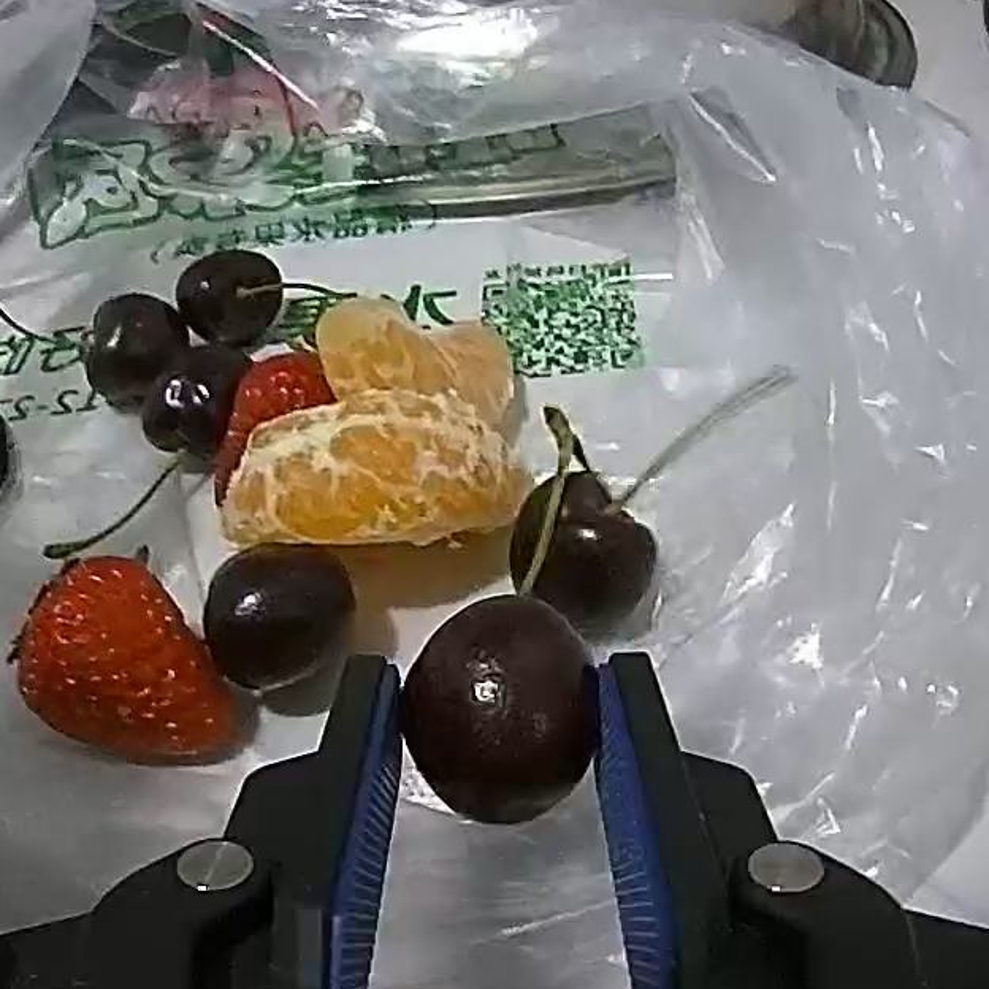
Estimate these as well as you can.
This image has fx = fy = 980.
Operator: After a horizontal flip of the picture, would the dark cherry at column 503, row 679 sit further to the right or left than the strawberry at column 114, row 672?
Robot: left
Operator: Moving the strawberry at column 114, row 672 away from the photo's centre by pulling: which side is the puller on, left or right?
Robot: left
